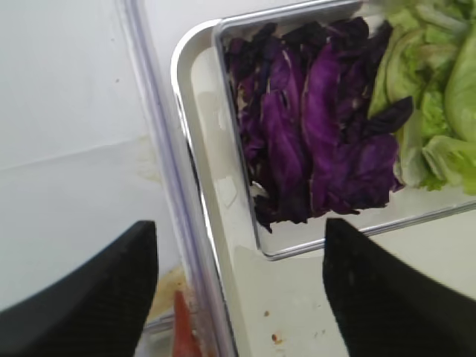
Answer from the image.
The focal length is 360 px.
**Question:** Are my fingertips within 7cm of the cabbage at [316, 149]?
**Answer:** no

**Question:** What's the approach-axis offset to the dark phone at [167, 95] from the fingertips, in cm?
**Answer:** I can't find the dark phone in this picture.

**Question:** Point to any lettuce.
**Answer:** [432, 112]

